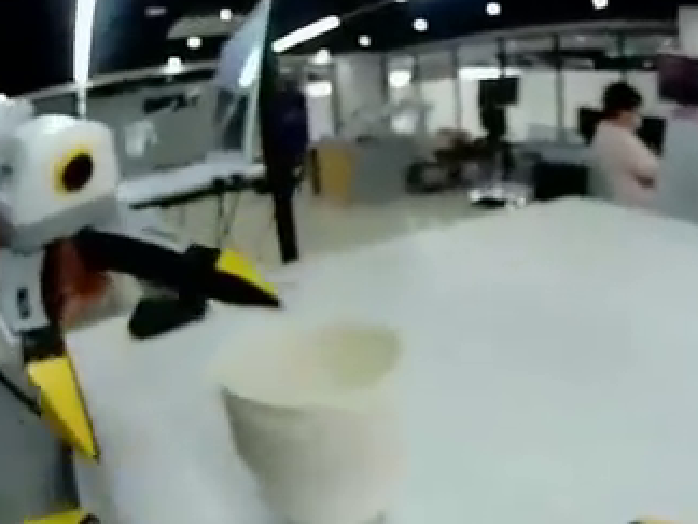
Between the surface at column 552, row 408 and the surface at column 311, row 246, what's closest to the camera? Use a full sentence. In the depth comparison of the surface at column 552, row 408 and the surface at column 311, row 246, the closer one is the surface at column 552, row 408.
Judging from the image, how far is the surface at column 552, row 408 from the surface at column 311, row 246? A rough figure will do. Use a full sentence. The vector from the surface at column 552, row 408 to the surface at column 311, row 246 has a length of 3.6 metres.
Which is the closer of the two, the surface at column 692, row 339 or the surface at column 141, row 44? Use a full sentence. For the surface at column 692, row 339 versus the surface at column 141, row 44, closer to the camera is the surface at column 692, row 339.
